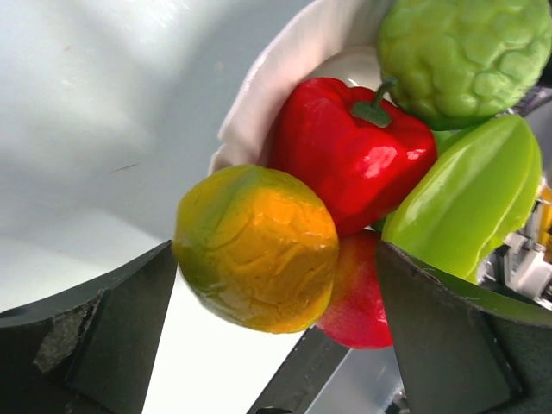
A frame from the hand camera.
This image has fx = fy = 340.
Question: After a horizontal flip of this frame, like a selfie preview, where would the bumpy green fruit at (466, 56) appear: right or left?
A: right
B: left
Answer: B

Question: If the picture were mirrored top-to-bottom, would the red pepper at (353, 152) then sit nearer the bottom edge than the bumpy green fruit at (466, 56)?
A: yes
B: no
Answer: B

Question: Suppose the bumpy green fruit at (466, 56) and the red pepper at (353, 152) switched positions. On which side of the red pepper at (353, 152) would the bumpy green fruit at (466, 56) then be, left or right?
A: left
B: right
Answer: A

Question: To crop away whatever lies beyond the long green fruit at (469, 203), on the side opposite the red pepper at (353, 152), which edge of the image would you trim, right or left?
A: left
B: right
Answer: B

Question: If objects were handed over in order from the top of the image to the bottom, which of the red pepper at (353, 152) or the bumpy green fruit at (466, 56) would be handed over first?
A: the bumpy green fruit
B: the red pepper
Answer: A

